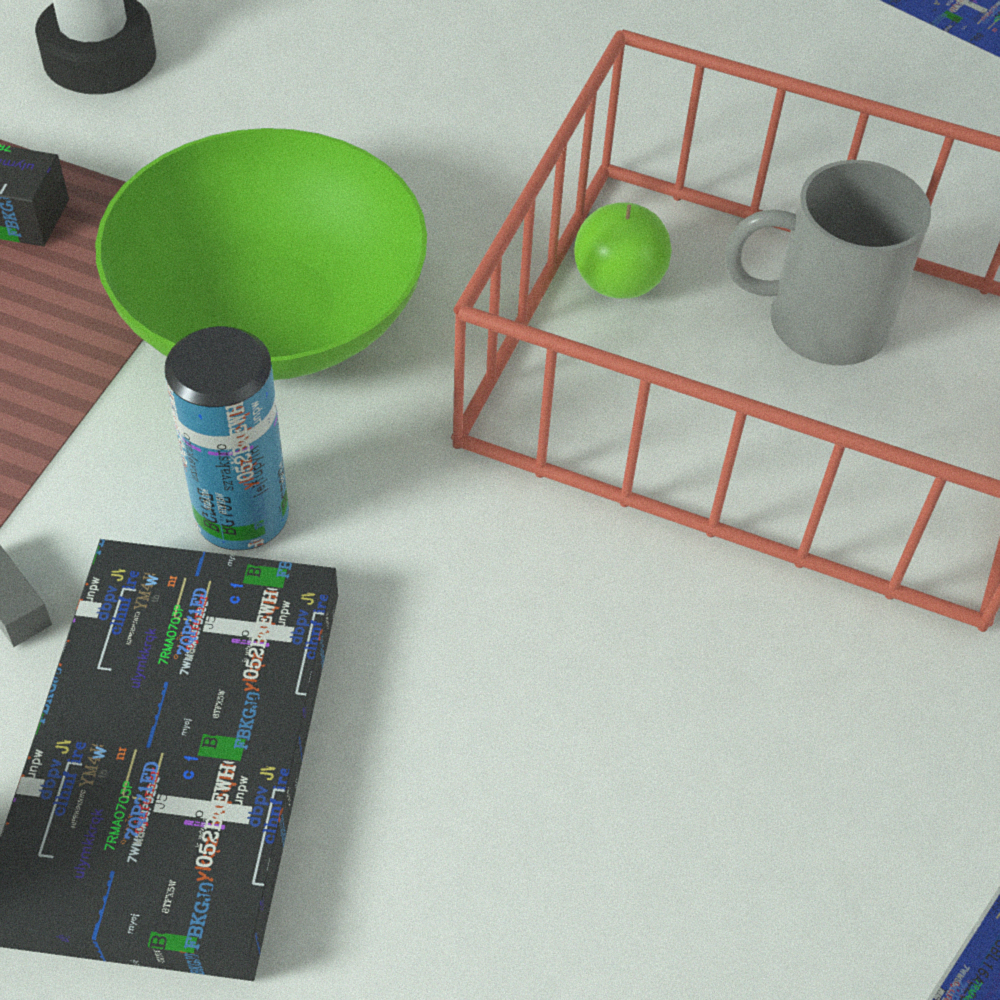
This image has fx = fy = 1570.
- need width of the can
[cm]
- 5.2 cm
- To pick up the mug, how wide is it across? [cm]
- 11.9 cm
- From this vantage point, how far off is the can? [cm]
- 79.0 cm
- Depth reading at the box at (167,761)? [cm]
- 76.7 cm
